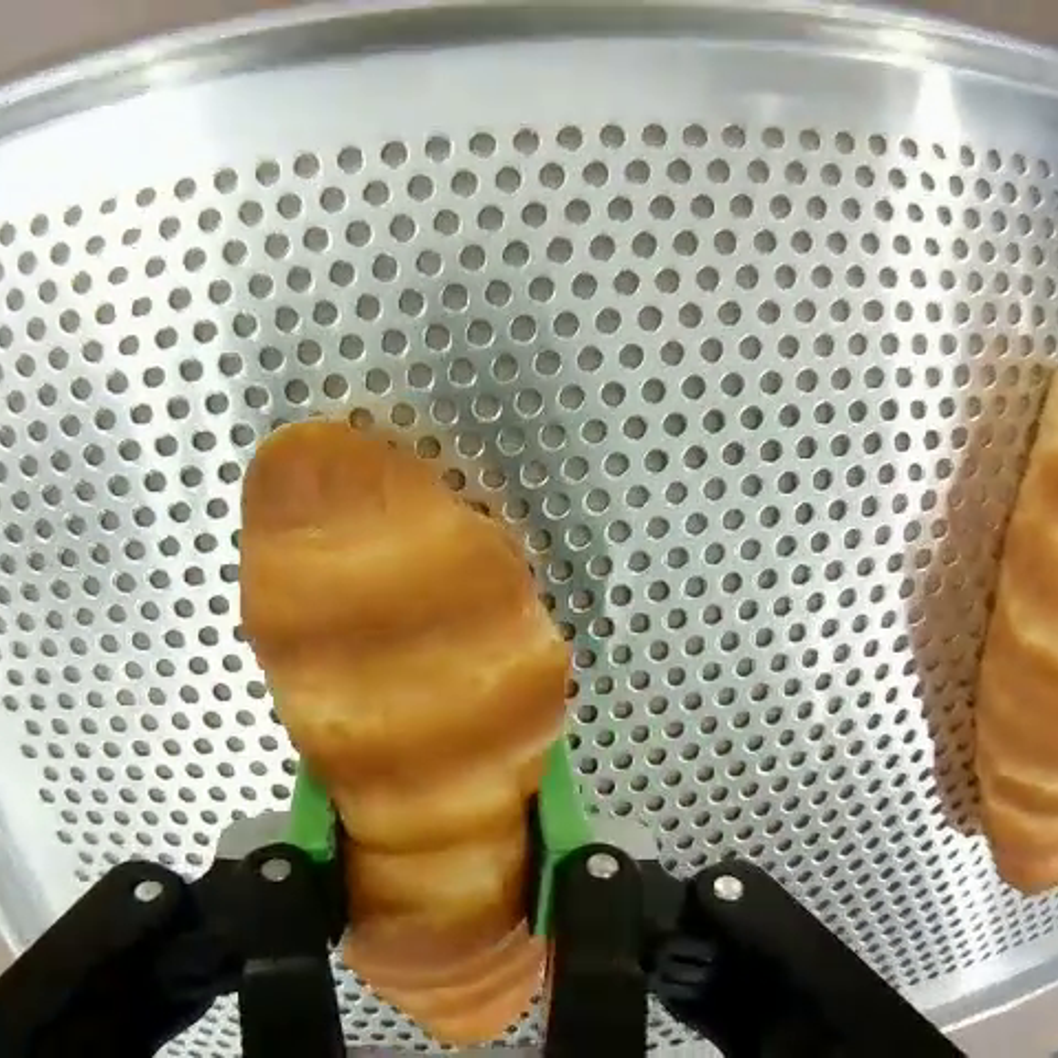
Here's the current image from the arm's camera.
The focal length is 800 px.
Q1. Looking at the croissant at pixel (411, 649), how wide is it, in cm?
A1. Approx. 4.2 cm.

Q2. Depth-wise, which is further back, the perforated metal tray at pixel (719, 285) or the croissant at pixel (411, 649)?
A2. The perforated metal tray.

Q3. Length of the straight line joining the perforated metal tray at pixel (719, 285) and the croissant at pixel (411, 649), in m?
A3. Approx. 0.092 m.

